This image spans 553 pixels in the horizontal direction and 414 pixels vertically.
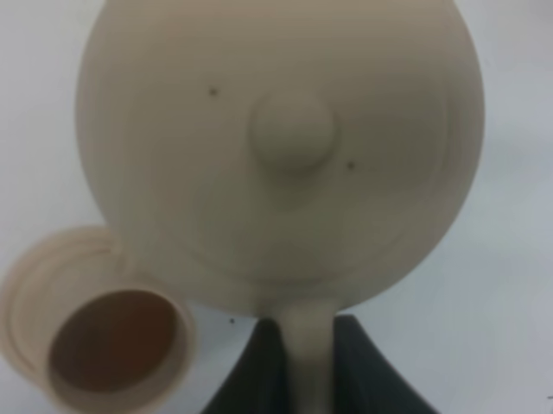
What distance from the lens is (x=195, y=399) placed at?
0.24 m

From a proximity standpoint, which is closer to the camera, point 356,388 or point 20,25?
point 356,388

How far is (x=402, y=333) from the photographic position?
30.9 centimetres

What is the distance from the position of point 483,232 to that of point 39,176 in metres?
0.24

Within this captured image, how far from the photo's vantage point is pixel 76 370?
0.628 ft

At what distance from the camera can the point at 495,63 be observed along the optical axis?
0.27 m

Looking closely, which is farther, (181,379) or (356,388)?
(181,379)

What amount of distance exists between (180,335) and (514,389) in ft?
0.85

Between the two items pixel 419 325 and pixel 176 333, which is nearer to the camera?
pixel 176 333

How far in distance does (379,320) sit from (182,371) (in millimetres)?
133

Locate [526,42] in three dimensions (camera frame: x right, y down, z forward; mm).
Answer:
(130, -87, 272)

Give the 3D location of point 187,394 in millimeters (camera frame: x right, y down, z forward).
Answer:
(-40, 85, 240)

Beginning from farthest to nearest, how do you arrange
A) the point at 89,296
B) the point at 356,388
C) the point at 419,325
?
the point at 419,325, the point at 89,296, the point at 356,388

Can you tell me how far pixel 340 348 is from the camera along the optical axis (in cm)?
10.1

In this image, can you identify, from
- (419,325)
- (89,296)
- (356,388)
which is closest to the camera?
(356,388)

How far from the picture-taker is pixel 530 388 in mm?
365

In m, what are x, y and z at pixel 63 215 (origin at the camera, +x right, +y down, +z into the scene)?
(-0.083, 0.002, 0.206)

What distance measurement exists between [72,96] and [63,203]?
1.63 inches

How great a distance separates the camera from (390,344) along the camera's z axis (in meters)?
0.31

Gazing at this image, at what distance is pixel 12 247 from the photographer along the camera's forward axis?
200 millimetres

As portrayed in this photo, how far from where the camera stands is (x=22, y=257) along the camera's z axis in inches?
7.91

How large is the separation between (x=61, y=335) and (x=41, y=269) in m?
0.03

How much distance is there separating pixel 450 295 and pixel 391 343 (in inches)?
1.81
